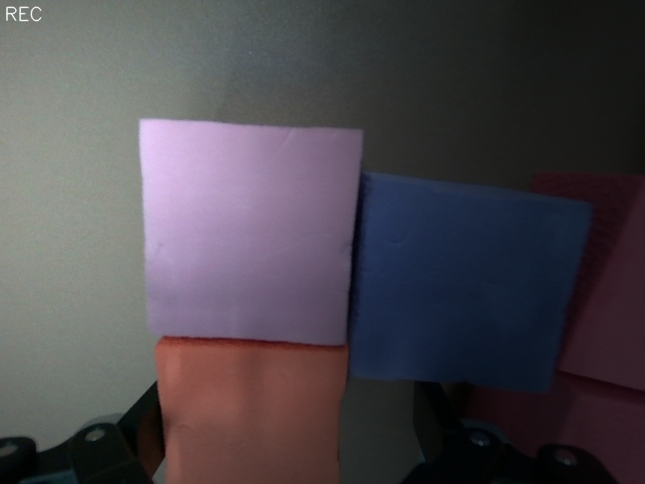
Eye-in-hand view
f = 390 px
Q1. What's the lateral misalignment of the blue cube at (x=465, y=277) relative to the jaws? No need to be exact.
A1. Right 5 cm.

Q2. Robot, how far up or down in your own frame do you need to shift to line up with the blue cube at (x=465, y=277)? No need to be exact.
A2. Up 6 cm.

